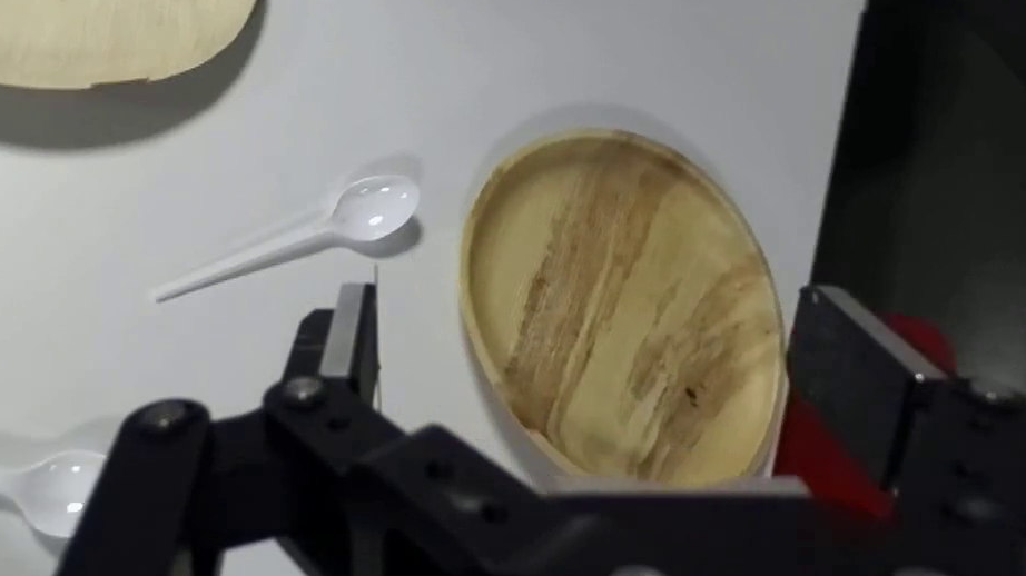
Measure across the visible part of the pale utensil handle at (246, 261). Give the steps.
Physical size ≈ 10.5 cm
Opposite edges: (155, 301), (329, 226)
Size in pixels = √((329 − 155)² + (301 − 226)²) = 189 px
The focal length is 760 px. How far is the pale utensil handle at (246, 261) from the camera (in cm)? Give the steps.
Distance = focal length × physical size / size in pixels = 760 × 10.5 / 189 = 42.2 cm
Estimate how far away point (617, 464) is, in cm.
47.2
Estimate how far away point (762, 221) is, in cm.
60.8
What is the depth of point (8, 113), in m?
0.403
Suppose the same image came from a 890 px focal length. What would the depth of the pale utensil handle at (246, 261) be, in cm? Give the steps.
Distance = focal length × physical size / size in pixels = 890 × 10.5 / 189 = 49.4 cm
